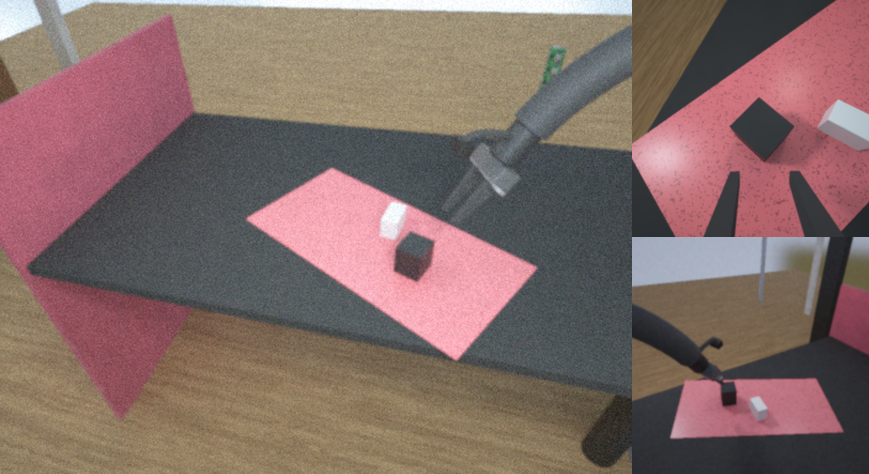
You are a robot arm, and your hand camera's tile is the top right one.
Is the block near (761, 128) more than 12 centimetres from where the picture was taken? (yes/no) Yes.
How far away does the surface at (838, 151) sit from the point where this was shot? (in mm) I'd estimate 251 millimetres.
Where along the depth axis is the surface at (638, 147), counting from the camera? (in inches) Estimated at 10.9 inches.
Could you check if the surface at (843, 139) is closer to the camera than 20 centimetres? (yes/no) No.
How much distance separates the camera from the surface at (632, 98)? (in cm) Estimated at 108.1 centimetres.
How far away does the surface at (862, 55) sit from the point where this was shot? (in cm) Roughly 30.3 centimetres from the viewpoint.
